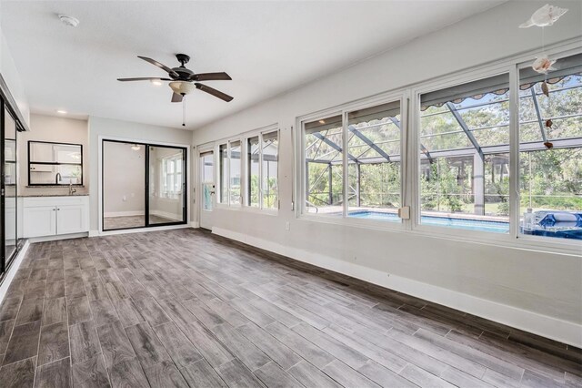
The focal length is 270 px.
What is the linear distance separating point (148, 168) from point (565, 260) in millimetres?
7207

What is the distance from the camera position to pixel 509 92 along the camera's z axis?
2.33 metres

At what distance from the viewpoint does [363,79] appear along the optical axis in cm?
329

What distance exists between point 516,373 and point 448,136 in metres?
1.98

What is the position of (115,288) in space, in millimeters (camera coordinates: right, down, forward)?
(-1934, 1040, 3031)

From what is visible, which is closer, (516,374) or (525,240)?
(516,374)

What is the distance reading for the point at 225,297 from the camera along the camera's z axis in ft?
9.19

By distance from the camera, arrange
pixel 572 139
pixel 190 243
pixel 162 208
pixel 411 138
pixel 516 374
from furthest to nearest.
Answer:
1. pixel 162 208
2. pixel 190 243
3. pixel 411 138
4. pixel 572 139
5. pixel 516 374

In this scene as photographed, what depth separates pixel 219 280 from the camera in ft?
10.8

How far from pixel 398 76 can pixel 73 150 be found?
6741mm

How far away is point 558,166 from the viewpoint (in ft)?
6.95

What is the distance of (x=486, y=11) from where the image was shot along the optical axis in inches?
91.2

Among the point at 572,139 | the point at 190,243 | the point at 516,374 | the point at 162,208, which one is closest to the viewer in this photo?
the point at 516,374

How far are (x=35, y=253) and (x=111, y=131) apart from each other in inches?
111

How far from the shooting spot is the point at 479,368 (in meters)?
1.73

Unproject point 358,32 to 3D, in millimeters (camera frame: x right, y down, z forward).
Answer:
(663, -1579, 2684)

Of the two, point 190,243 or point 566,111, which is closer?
point 566,111

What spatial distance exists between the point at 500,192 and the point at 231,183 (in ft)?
15.7

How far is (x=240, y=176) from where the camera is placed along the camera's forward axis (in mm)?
5613

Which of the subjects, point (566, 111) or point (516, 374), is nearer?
point (516, 374)

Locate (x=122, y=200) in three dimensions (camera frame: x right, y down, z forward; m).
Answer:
(-4.53, 0.18, 7.36)

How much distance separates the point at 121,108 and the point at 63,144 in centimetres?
187

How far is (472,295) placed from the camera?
2439mm
